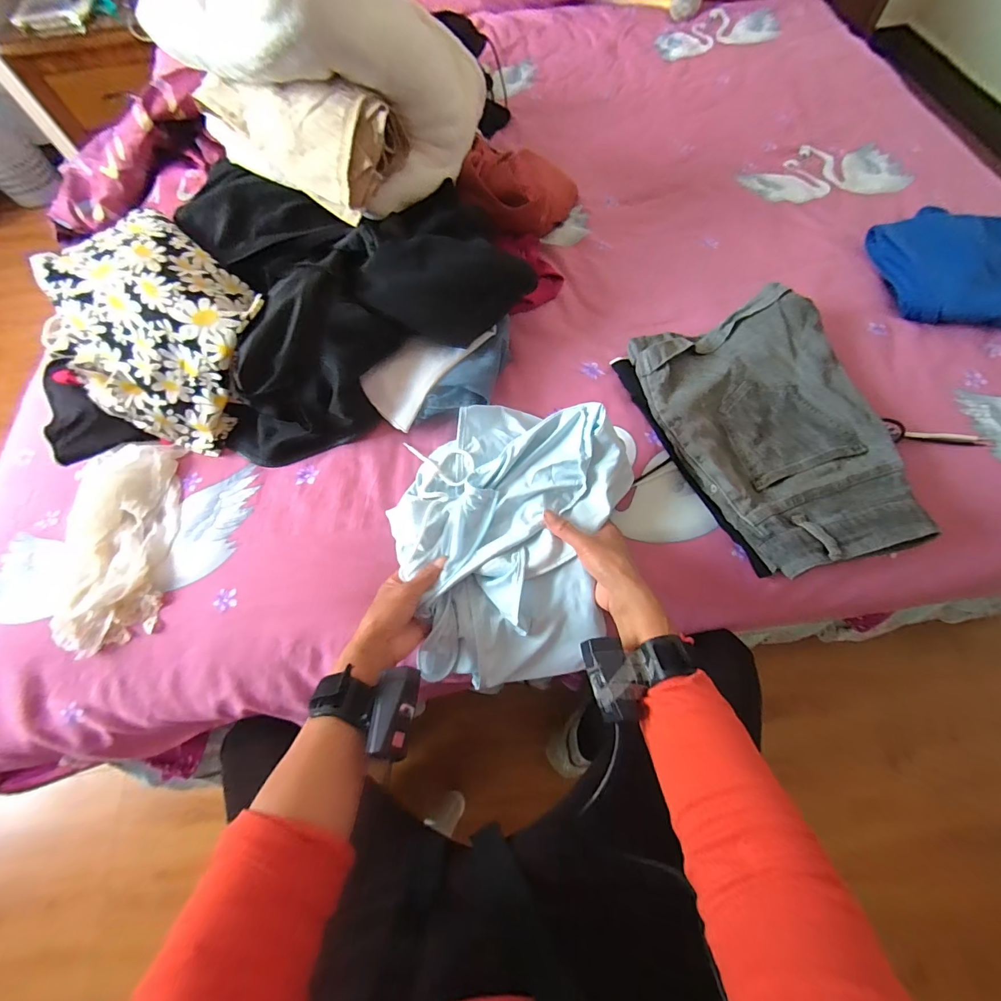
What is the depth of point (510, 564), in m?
0.434
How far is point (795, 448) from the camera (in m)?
0.494
